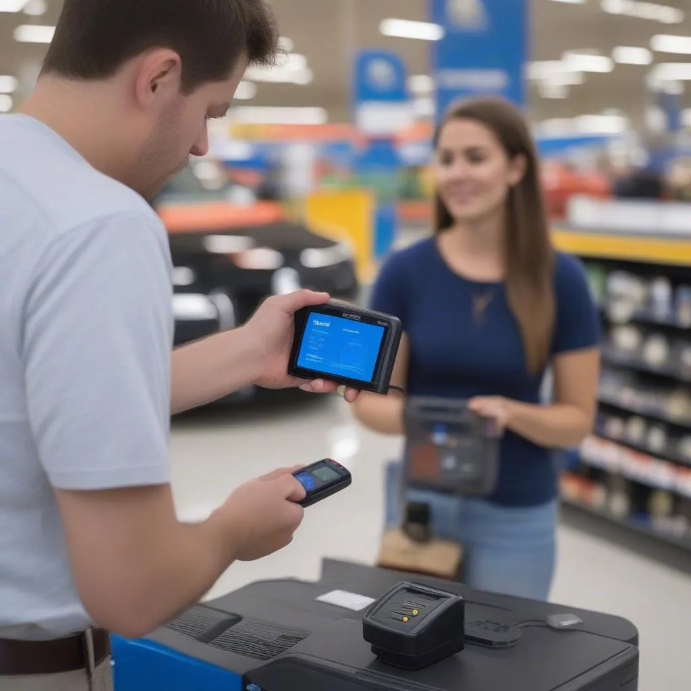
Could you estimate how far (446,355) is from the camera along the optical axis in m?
2.19

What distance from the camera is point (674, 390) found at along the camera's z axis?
4117 millimetres

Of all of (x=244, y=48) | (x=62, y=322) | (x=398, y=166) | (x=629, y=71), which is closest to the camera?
(x=62, y=322)

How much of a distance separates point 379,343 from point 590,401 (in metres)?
1.07

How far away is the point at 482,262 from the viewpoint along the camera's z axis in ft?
7.45

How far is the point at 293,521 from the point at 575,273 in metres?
1.42

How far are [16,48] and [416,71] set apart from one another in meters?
8.69

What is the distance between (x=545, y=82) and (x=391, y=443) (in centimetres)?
1974

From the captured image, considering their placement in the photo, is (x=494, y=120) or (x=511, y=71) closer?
(x=494, y=120)

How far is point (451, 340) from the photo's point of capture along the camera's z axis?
218 cm

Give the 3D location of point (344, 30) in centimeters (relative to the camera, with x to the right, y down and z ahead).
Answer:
(-2, -545, 1609)

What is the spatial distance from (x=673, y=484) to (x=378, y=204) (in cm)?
1143

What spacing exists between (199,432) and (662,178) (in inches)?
122

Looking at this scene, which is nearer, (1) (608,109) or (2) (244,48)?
(2) (244,48)

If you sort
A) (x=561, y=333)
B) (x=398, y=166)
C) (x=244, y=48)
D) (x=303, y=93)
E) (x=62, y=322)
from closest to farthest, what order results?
(x=62, y=322) < (x=244, y=48) < (x=561, y=333) < (x=398, y=166) < (x=303, y=93)

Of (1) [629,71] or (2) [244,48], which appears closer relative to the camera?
(2) [244,48]

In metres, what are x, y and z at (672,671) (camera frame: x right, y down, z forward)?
(1.06, 1.05, 3.00)

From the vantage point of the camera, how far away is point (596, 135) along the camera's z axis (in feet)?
50.3

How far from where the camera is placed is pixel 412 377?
229cm

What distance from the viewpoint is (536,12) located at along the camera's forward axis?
14.3 m

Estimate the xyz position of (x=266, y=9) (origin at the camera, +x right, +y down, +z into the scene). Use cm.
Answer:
(-9, -39, 108)

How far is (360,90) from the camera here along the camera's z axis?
13.0 m

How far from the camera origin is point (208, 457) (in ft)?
17.5
